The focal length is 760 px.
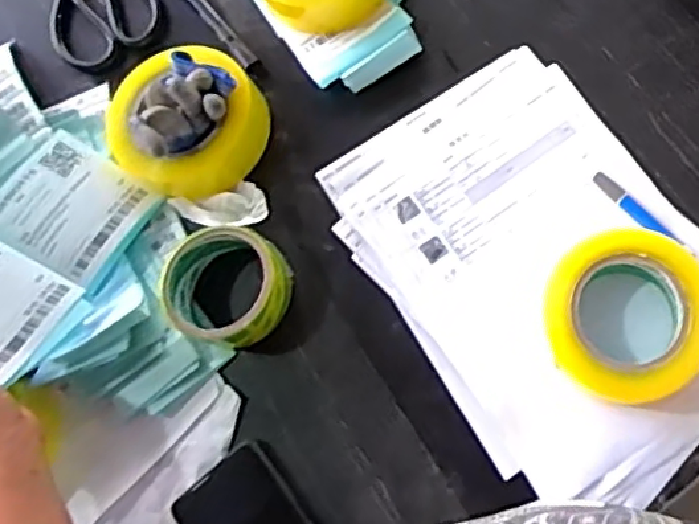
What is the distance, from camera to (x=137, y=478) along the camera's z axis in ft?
2.083

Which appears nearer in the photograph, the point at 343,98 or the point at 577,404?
the point at 577,404

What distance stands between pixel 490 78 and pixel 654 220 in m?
0.189

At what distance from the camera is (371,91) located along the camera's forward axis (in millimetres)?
675

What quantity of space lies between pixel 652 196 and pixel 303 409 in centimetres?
32.1

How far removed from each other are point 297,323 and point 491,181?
0.639 ft

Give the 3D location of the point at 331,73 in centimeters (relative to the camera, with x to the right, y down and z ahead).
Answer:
(-1.5, -16.9, 68.1)

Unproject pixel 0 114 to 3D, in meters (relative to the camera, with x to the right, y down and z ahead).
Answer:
(-0.299, -0.133, 0.722)

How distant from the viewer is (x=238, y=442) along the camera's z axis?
624 mm

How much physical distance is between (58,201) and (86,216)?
25mm

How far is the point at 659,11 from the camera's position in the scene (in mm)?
630

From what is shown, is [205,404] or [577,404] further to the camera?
[205,404]

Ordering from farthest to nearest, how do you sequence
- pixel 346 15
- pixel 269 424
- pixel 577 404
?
pixel 346 15 > pixel 269 424 > pixel 577 404

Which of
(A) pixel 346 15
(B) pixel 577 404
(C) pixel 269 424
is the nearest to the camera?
(B) pixel 577 404

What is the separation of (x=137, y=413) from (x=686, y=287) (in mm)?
425

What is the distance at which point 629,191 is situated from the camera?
0.583 metres

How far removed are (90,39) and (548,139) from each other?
44.3 centimetres

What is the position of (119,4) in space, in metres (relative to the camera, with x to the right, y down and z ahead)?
(-0.217, -0.250, 0.760)

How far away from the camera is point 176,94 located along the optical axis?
24.91 inches

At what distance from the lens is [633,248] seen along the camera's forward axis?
0.537 m

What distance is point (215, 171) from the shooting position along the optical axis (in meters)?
0.669

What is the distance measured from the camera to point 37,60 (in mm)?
801

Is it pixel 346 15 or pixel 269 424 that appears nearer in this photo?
pixel 269 424
